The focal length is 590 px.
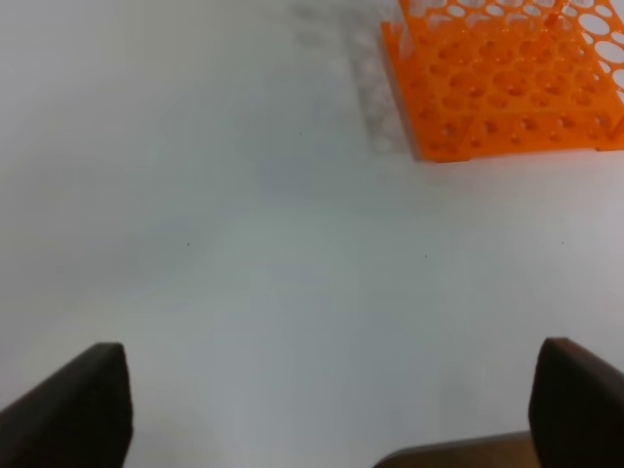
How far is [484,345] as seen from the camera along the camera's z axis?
1.190 ft

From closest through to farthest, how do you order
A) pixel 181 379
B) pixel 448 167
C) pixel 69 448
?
pixel 69 448 → pixel 181 379 → pixel 448 167

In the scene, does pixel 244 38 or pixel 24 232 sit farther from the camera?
pixel 244 38

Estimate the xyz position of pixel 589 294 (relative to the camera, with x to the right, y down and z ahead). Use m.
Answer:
(0.180, 0.039, 0.396)

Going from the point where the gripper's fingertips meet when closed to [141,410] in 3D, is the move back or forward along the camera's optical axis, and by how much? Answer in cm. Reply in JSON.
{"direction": "forward", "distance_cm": 18.9}

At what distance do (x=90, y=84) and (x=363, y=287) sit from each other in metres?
0.255

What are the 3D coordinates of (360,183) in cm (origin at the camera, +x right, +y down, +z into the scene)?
(3.0, -3.8, 42.5)

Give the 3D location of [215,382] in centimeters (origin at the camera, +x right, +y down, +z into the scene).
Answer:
(-5.6, 8.1, 32.7)

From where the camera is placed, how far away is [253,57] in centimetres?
48.9

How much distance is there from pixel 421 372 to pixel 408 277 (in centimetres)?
6.5

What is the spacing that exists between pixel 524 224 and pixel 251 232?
0.195m

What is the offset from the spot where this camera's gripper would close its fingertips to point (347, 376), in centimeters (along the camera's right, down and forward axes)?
(1.3, 5.0, 21.5)

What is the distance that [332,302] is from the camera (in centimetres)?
36.6

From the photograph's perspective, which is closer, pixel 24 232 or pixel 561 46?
pixel 24 232

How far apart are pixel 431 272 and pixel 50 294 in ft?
0.765

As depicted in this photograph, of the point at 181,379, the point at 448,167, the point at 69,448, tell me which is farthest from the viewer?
the point at 448,167

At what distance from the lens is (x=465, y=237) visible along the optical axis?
16.16 inches

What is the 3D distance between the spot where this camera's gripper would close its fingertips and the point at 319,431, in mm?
209

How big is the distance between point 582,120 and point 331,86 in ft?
0.661

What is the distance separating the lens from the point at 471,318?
1.226 ft

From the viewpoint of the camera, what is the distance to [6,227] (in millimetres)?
364

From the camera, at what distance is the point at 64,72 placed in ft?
1.469

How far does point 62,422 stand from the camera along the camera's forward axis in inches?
3.72

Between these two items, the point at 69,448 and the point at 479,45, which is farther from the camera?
the point at 479,45

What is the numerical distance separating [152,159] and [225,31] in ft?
0.510

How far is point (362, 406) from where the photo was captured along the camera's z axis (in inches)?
13.01

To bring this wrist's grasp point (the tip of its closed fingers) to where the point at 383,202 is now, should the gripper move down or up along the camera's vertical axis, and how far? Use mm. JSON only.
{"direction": "up", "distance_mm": 54}
